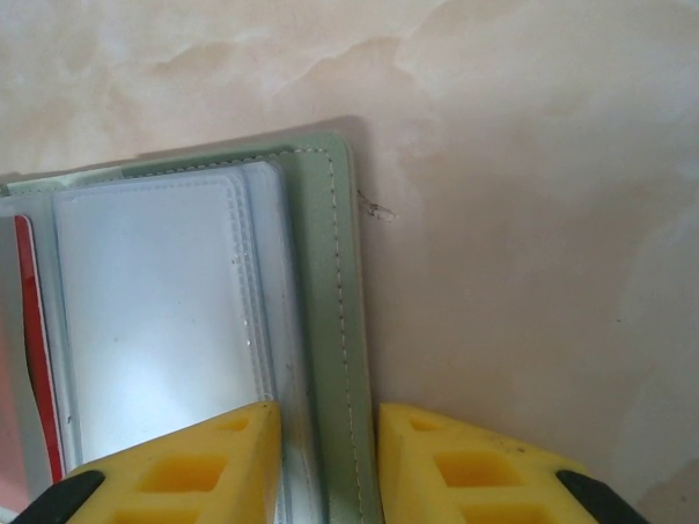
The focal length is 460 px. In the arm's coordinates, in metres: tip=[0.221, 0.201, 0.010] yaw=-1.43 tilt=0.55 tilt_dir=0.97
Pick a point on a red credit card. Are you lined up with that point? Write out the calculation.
Red credit card: pixel (36, 349)
Going straight down, the gripper lands at: (331, 423)
Error right in the image ≈ -0.087 m
Error up in the image ≈ 0.006 m
Image right, in the arm's axes = (cos(yaw), sin(yaw)) = (cos(-1.43), sin(-1.43)) = (0.140, -0.990)
Image up, in the arm's axes = (-sin(yaw), cos(yaw)) = (0.990, 0.140)
Move = error right * image right + error up * image up = -0.087 * (0.140, -0.990) + 0.006 * (0.990, 0.140) = (-0.006, 0.087) m
Goal = tip + move = (0.221, 0.201) + (-0.006, 0.087) = (0.215, 0.288) m
Length of the move = sqrt((-0.006)^2 + 0.087^2) = 0.087 m
Lined up (within 0.02 m)? 0.087 >= 0.02, so no
